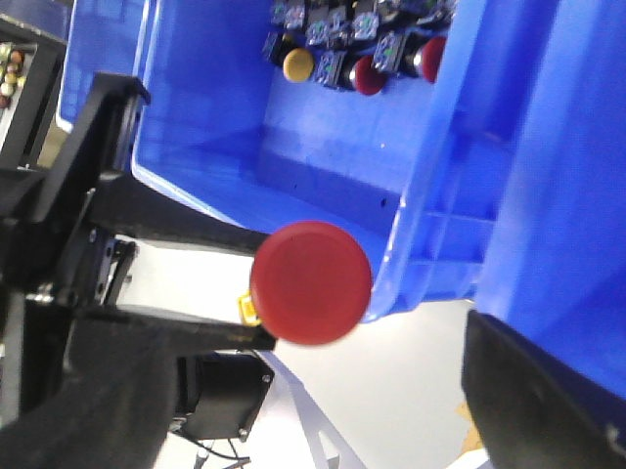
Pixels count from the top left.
In gripper coordinates, how is the red button at (311, 273) offset from the fingertips?
Left by 0.2 centimetres / up by 1.0 centimetres / forward by 2.5 centimetres.
